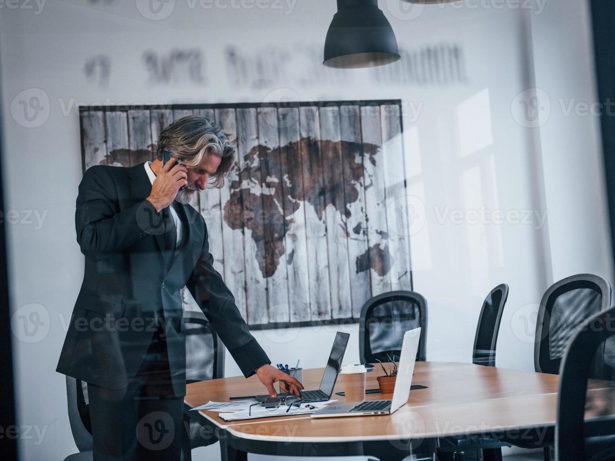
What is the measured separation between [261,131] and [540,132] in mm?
1686

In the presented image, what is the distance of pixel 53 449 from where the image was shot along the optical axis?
8.43 ft

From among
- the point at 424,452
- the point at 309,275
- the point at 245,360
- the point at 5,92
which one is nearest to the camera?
the point at 424,452

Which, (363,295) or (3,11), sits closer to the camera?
(3,11)

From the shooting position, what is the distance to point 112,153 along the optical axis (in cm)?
303

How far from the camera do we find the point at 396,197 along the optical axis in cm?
318

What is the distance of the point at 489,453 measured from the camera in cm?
225

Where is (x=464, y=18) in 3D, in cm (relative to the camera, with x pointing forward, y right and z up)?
(322, 87, 117)

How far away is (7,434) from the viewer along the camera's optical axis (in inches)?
88.2

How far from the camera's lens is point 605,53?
110 centimetres

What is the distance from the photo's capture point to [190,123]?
2187mm

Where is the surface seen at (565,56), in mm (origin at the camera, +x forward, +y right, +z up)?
(3101, 1381, 931)

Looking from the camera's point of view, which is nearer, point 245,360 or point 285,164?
point 245,360

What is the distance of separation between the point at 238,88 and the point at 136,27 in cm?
55

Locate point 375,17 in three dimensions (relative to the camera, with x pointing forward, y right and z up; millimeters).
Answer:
(2717, 318, 990)

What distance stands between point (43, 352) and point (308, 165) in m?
1.57

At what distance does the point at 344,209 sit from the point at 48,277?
1.48 m

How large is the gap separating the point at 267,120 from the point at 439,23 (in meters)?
1.09

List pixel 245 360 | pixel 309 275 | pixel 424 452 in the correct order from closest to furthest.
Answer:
pixel 424 452, pixel 245 360, pixel 309 275

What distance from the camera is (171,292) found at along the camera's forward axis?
7.16 ft

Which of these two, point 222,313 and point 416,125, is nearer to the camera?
point 222,313

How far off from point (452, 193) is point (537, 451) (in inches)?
60.3

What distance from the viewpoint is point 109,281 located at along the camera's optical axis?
6.52 feet
